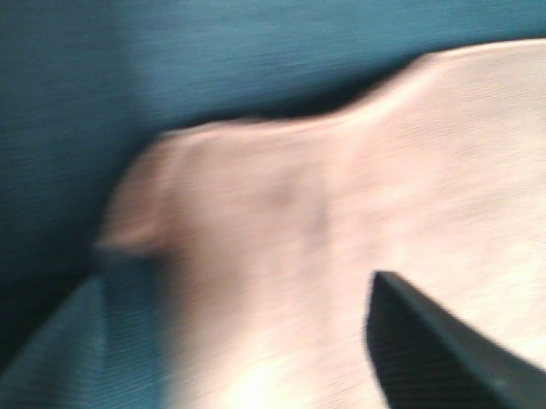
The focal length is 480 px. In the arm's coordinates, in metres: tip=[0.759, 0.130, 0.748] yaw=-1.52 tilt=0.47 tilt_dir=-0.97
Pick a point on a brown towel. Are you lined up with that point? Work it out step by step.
Brown towel: pixel (273, 217)
Going straight down, the gripper lands at: (218, 294)
Offset right in the image ≈ 0.017 m
Offset up in the image ≈ 0.020 m
Image right, in the arm's axes = (cos(yaw), sin(yaw)) = (cos(-1.52), sin(-1.52)) = (0.051, -0.999)
Image up, in the arm's axes = (-sin(yaw), cos(yaw)) = (0.999, 0.051)
Move = offset right × image right + offset up × image up = 0.017 × (0.051, -0.999) + 0.020 × (0.999, 0.051) = (0.021, -0.016) m
Goal = tip + move = (0.759, 0.130) + (0.021, -0.016) = (0.780, 0.114) m
Distance to move = √(0.021² + (-0.016)²) = 0.026 m
Lined up (within 0.02 m)? 0.026 ≥ 0.02, so no
